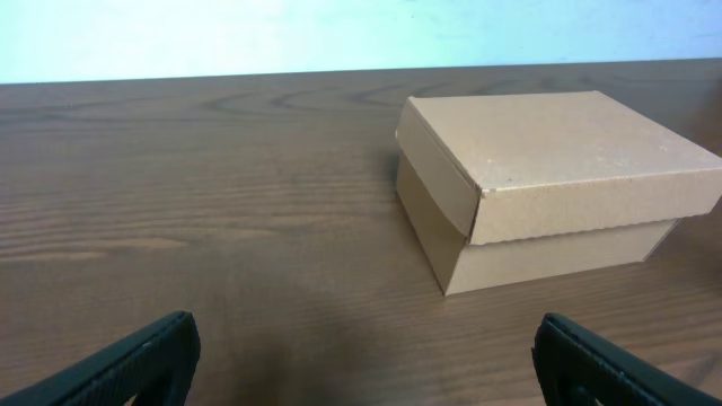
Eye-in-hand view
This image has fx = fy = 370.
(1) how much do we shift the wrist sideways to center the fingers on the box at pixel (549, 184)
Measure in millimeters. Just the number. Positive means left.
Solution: -112
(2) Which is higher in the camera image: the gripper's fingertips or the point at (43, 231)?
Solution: the point at (43, 231)
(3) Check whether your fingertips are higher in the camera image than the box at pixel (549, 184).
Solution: no
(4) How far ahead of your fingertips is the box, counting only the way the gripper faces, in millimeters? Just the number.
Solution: 131
